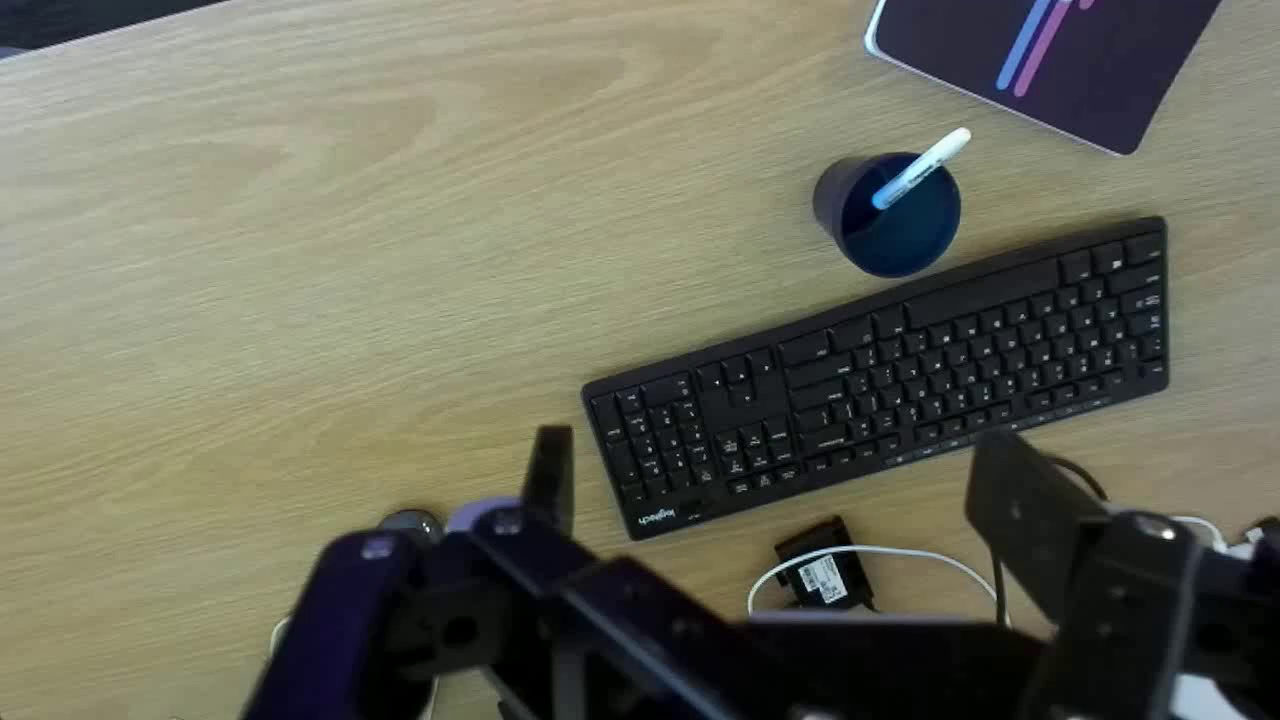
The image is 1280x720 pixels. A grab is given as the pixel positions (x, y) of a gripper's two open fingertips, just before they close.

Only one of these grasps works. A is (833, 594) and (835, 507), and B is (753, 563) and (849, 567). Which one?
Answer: A

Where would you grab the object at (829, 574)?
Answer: [[794, 525], [802, 607]]

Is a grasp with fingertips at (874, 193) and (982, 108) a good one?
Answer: Yes

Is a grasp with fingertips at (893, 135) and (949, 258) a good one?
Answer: Yes

